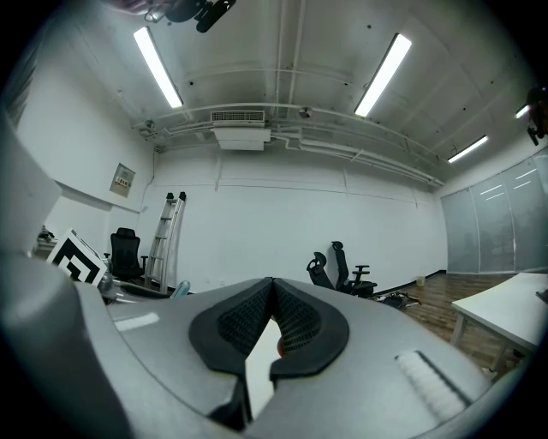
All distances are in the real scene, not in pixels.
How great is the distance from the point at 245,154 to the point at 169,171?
1105mm

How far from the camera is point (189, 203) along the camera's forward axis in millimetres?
1354

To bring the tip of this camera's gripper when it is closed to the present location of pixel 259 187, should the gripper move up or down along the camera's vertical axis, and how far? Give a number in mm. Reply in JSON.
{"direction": "up", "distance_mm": 403}

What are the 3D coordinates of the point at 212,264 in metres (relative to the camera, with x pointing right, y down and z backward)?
(-0.699, 0.493, -1.226)

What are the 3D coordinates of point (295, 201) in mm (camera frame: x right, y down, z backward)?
(188, -178, -1446)

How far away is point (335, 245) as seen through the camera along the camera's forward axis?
1308 millimetres

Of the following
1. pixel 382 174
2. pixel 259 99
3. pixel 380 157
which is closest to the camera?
pixel 259 99

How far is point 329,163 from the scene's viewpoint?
1.580m

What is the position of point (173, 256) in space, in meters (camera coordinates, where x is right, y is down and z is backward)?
(-1.208, 0.447, -1.198)

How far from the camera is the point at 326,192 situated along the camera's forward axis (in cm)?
149.0

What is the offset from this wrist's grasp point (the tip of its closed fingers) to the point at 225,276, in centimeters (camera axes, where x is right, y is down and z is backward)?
(-54.7, 55.5, -110.3)

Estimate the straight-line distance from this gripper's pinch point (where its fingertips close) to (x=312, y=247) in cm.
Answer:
131.9

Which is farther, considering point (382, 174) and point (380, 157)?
point (382, 174)

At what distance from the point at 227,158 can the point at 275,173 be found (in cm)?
66.4

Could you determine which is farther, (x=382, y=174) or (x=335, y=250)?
(x=382, y=174)

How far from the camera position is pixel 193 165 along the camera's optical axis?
1.465 metres

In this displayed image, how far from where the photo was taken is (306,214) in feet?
4.663

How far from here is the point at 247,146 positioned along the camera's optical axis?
134.5 centimetres

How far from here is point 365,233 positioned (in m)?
1.392

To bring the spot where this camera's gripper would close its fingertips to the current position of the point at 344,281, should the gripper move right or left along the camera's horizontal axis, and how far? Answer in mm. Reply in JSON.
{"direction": "right", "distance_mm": 679}

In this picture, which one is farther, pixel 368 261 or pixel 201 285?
pixel 368 261

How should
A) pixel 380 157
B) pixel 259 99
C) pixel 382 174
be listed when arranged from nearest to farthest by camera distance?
pixel 259 99, pixel 380 157, pixel 382 174

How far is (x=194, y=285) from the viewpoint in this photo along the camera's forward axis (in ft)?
3.775

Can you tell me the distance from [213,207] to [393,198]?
241.4 centimetres

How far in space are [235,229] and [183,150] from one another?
4.764 feet

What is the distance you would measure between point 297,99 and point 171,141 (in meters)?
1.757

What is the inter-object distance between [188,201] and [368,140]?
94.80 inches
